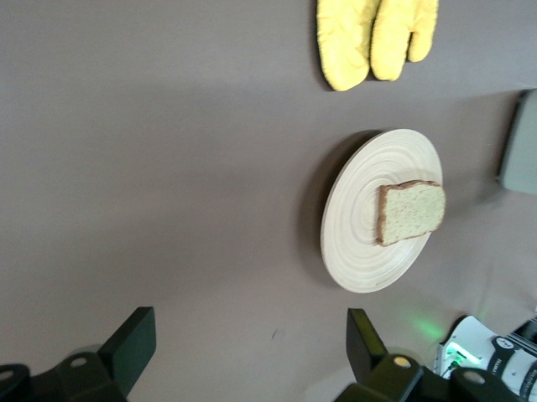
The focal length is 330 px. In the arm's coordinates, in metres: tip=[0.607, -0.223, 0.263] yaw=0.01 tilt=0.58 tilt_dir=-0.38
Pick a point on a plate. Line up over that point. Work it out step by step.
Plate: at (357, 227)
Where the gripper would land: (143, 202)
Error right in the image ~ 0.349 m
Error up in the image ~ -0.105 m
Image right, in the arm's axes = (cos(yaw), sin(yaw)) = (cos(0.01), sin(0.01)) = (1.000, 0.010)
Image up, in the arm's axes = (-sin(yaw), cos(yaw)) = (-0.010, 1.000)
Move = error right * image right + error up * image up = 0.349 * (1.000, 0.010) + (-0.105) * (-0.010, 1.000) = (0.350, -0.102) m
New position = tip + move = (0.607, -0.223) + (0.350, -0.102) = (0.957, -0.325) m
Length of the move = sqrt(0.350**2 + (-0.102)**2) = 0.365 m
Already lined up (within 0.02 m)? 0.365 >= 0.02, so no
